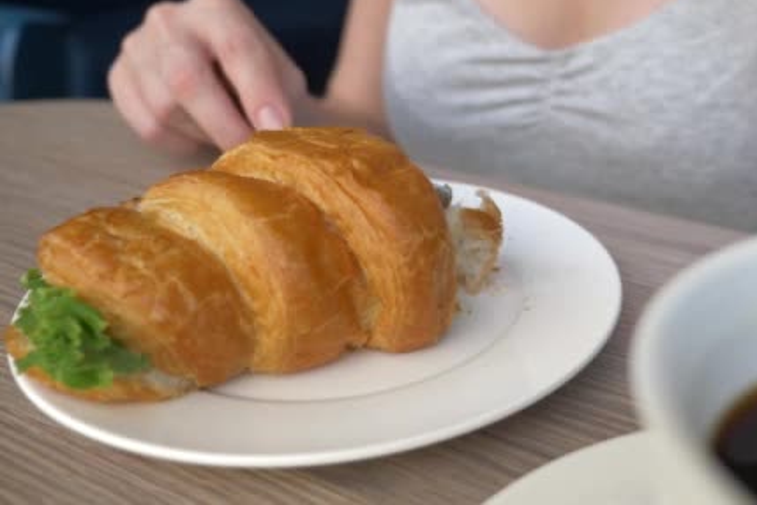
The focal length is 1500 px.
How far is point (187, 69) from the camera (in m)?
0.715
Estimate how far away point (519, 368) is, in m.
0.515
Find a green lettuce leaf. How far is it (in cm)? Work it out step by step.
Position in the image: (71, 338)
Edges: (23, 285), (119, 375)
Apparent size = sqrt((119 - 23)**2 + (375 - 285)**2) = 132 px
Physical size ~ 4.2 cm
Depth = focal length * physical size / apparent size = 1500 * 4.2 / 132 = 47.7 cm
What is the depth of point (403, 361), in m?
0.530
